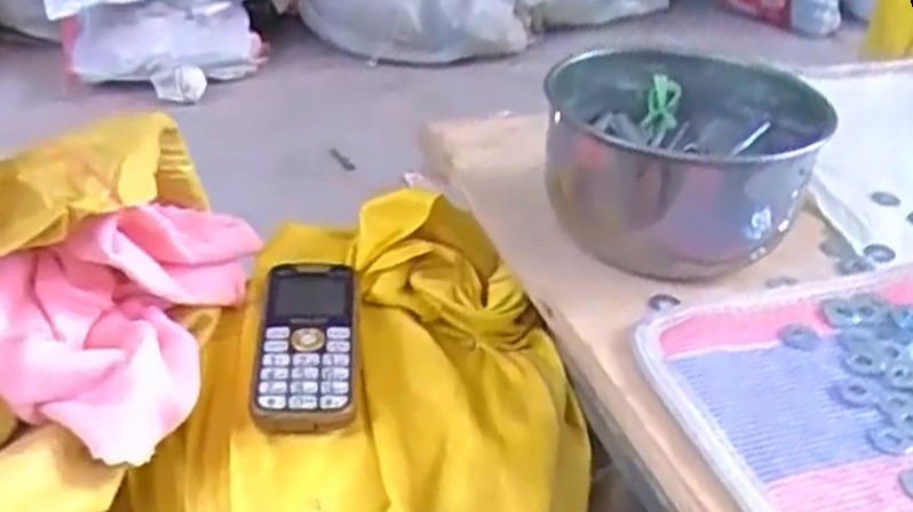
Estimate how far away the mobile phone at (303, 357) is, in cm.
54.9
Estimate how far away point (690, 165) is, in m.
0.55
